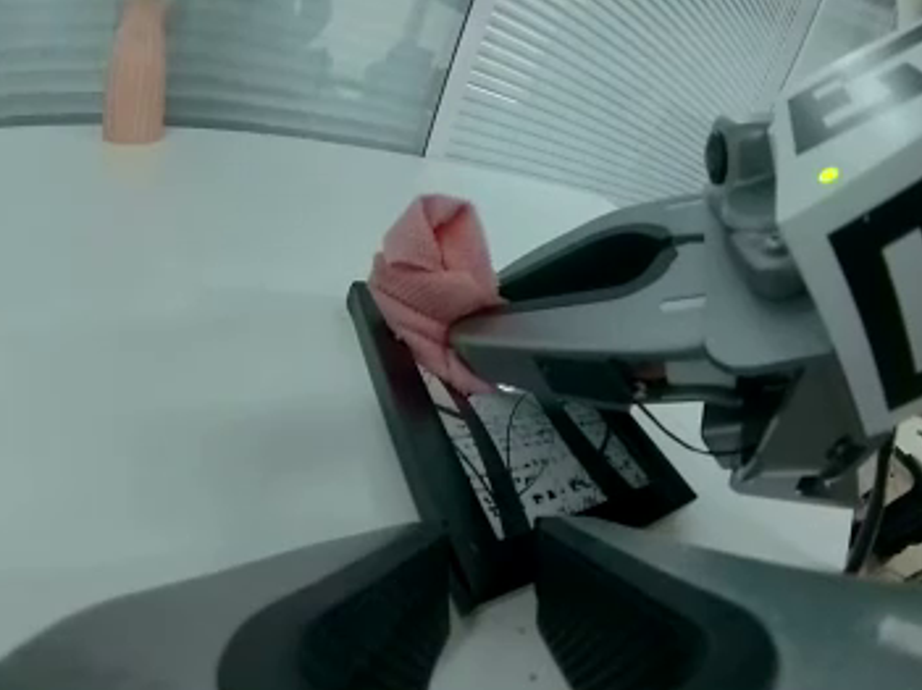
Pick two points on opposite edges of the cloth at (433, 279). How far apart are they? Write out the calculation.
Actual size ≈ 7.3 cm
Endpoints: (433, 195), (433, 373)
Size in the image = 373 - 195 = 178 px
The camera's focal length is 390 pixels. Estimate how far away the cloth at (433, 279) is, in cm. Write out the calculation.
Distance from the camera = focal length × actual size / size in the image = 390 × 7.3 / 178 = 16.0 cm
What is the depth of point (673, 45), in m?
0.640
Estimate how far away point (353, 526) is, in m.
0.111
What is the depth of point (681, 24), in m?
0.613
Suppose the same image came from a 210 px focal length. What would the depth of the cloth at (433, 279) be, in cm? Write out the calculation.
Distance from the camera = focal length × actual size / size in the image = 210 × 7.3 / 178 = 8.6 cm
